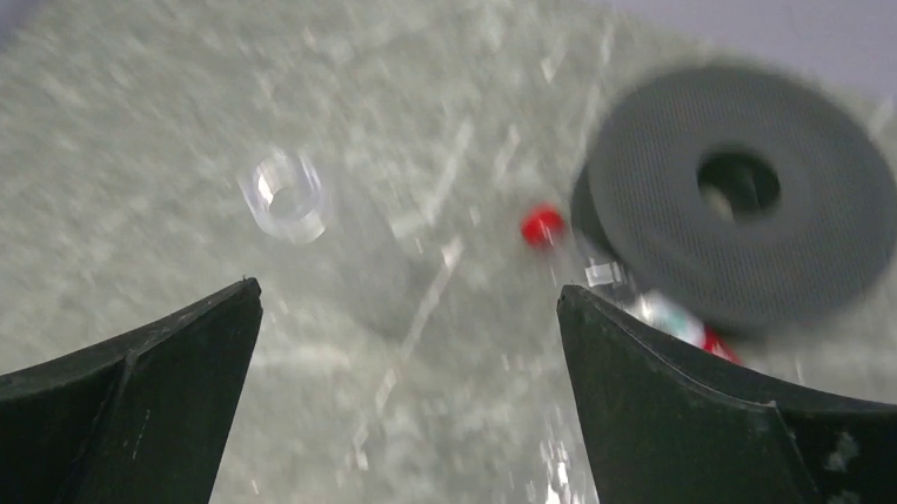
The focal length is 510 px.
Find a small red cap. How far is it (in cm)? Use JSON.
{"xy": [543, 224], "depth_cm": 37.9}
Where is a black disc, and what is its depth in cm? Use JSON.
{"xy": [720, 134], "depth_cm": 35.6}
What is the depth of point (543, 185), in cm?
42.1
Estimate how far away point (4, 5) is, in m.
0.514
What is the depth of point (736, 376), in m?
0.080
